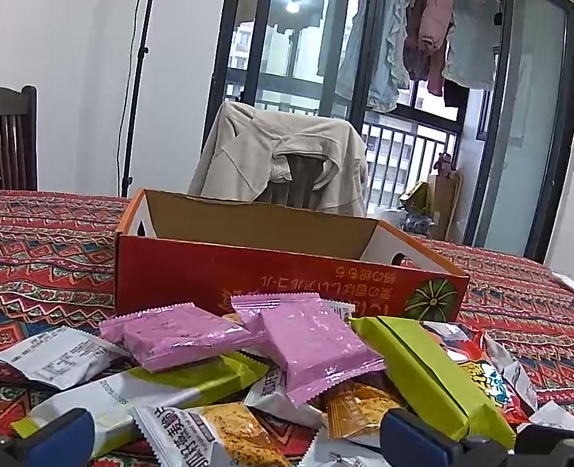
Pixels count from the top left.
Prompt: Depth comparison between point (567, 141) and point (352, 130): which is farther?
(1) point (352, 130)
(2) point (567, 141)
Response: 2

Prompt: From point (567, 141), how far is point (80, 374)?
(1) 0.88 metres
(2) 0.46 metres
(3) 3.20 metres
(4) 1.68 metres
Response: 3

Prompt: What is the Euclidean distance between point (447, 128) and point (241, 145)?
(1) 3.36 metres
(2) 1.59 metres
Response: 1

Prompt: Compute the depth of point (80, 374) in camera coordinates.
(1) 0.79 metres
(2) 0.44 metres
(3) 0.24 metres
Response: 3

